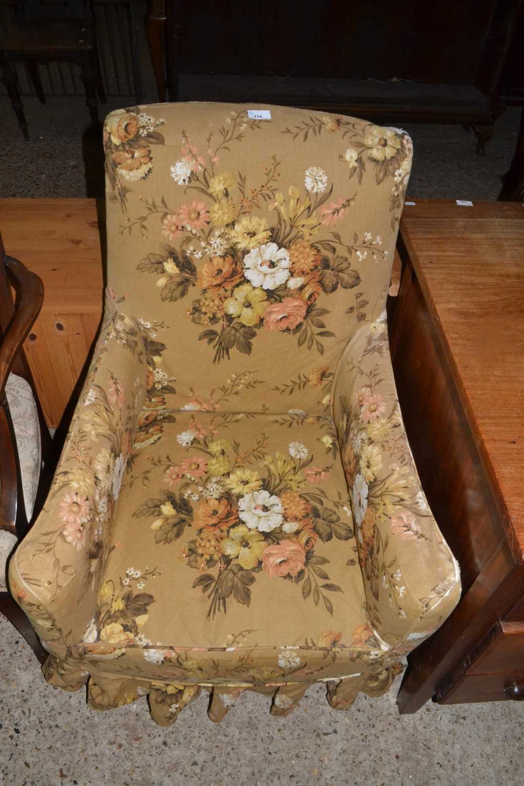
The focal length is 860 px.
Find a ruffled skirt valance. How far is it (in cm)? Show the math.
Location: (218, 692)
Endpoints: (45, 677), (385, 692)
Span in pixels = √((385 - 45)² + (692 - 677)²) = 340 px
True span ≈ 61.1 cm
Distance = focal length · true span / span in pixels = 860 · 61.1 / 340 = 154.5 cm
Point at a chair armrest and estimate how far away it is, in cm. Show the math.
Location: (84, 492)
Endpoints: (43, 643), (128, 319)
Span in pixels = √((128 - 43)² + (643 - 319)²) = 335 px
True span ≈ 52.5 cm
Distance = focal length · true span / span in pixels = 860 · 52.5 / 335 = 134.8 cm
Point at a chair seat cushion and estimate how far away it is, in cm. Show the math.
Location: (232, 556)
Endpoints: (176, 678), (298, 412)
Span in pixels = √((298 - 176)² + (678 - 412)²) = 293 px
True span ≈ 48.9 cm
Distance = focal length · true span / span in pixels = 860 · 48.9 / 293 = 143.5 cm
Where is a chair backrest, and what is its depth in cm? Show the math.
Location: (248, 247)
Endpoints: (218, 407), (276, 108)
Span in pixels = √((276 - 218)² + (407 - 108)²) = 305 px
True span ≈ 53.1 cm
Distance = focal length · true span / span in pixels = 860 · 53.1 / 305 = 149.7 cm
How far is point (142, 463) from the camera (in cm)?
155.2
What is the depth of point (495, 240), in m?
1.678
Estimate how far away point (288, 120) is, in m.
1.449
